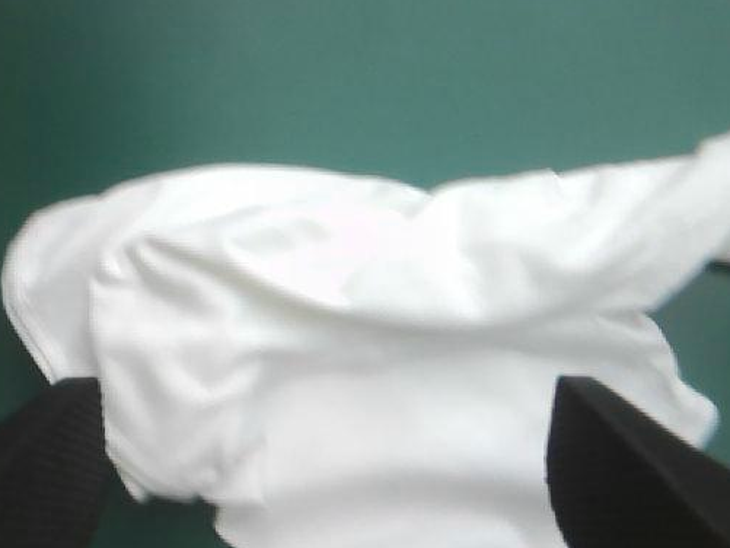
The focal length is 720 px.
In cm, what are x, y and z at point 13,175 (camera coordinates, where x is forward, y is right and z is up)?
(35.5, -17.7, 5.0)

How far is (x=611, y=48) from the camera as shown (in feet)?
1.367

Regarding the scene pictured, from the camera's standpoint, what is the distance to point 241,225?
1.159 feet

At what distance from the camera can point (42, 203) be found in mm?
351

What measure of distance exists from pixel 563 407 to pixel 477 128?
29.2 cm

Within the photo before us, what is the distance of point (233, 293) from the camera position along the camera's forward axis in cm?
34.0

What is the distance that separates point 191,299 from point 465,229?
0.457 ft

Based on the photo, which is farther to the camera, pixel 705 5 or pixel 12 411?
pixel 705 5

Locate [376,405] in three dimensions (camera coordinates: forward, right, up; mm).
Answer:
(327, 5, -59)

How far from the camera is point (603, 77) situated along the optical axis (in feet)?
1.339

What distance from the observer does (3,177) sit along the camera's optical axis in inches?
13.95

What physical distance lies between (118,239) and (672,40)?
12.91 inches

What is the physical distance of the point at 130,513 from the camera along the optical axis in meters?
0.303

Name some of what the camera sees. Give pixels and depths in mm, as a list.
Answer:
- T-shirt (360, 362): 334 mm

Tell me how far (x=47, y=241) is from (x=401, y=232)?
170mm

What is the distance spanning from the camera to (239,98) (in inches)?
15.12
